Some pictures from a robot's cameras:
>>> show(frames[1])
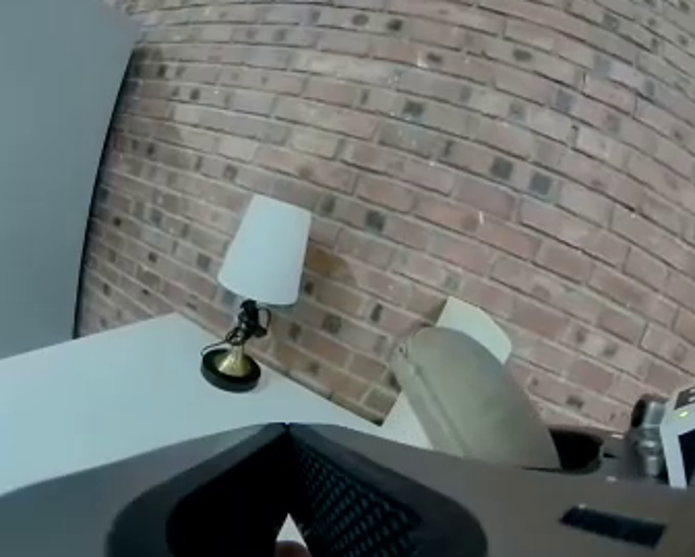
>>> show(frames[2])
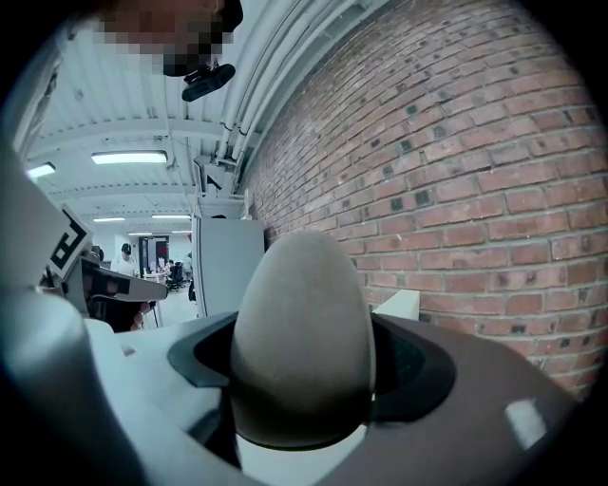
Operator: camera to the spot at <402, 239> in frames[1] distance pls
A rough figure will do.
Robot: Approximately 63 cm
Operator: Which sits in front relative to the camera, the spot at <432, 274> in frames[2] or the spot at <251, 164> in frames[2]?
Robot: The spot at <432, 274> in frames[2]
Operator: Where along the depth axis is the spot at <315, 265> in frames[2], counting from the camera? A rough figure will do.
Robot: Approximately 8 cm
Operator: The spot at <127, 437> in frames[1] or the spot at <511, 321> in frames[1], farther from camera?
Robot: The spot at <511, 321> in frames[1]
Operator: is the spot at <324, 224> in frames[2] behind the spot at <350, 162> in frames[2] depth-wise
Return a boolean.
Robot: True
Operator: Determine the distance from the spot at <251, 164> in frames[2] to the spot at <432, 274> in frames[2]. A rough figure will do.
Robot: Approximately 229 cm
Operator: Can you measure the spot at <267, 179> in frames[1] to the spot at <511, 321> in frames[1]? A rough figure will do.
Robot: Approximately 60 cm
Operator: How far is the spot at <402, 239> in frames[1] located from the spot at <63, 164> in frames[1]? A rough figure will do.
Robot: Approximately 90 cm
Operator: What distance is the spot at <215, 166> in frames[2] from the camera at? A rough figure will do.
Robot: Approximately 186 cm
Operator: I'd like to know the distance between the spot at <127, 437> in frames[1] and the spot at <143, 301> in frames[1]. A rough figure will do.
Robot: Approximately 56 cm
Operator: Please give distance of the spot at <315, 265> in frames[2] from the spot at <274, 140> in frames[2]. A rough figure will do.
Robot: Approximately 153 cm
